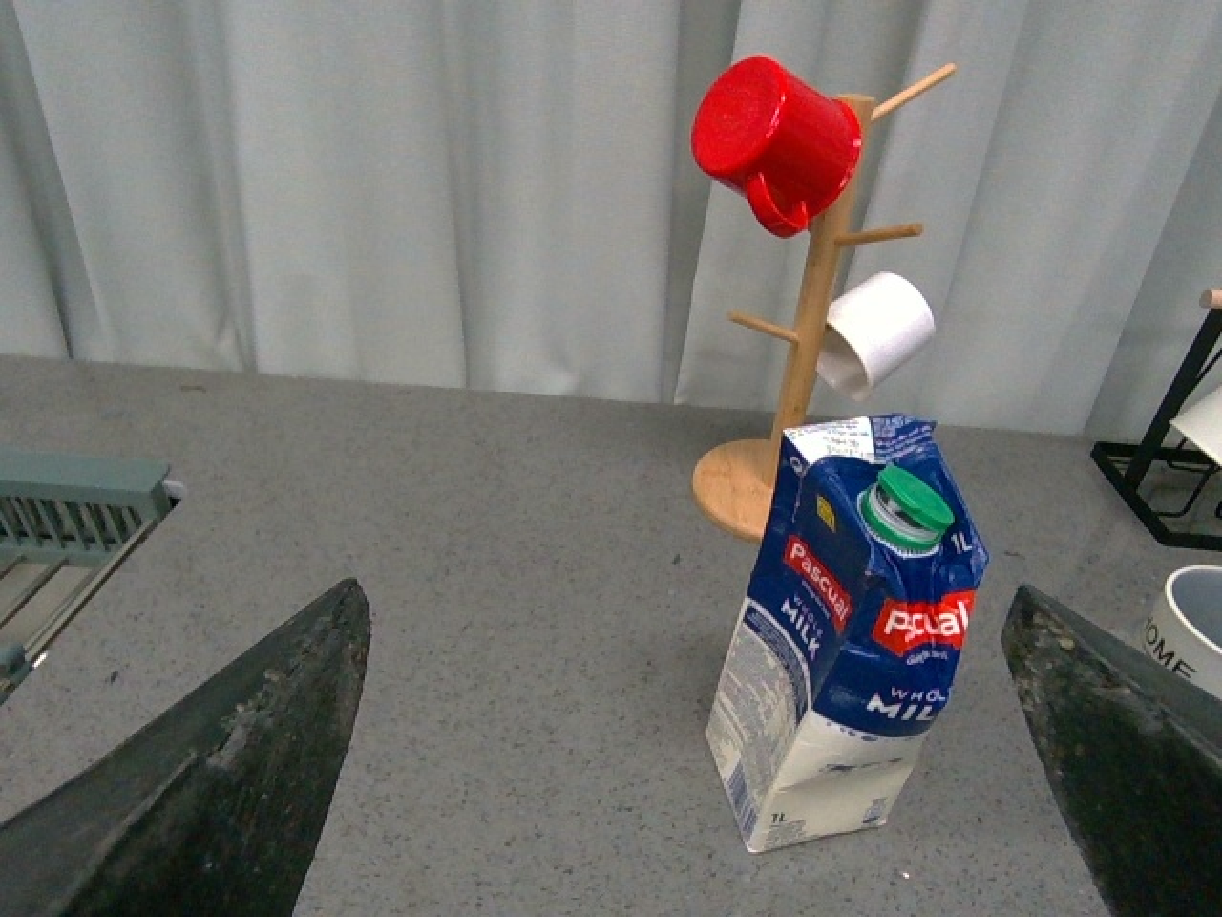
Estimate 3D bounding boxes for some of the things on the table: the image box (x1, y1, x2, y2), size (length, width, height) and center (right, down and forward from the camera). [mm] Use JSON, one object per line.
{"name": "blue milk carton", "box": [706, 415, 987, 852], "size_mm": [84, 67, 201], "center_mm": [97, 92, 323]}

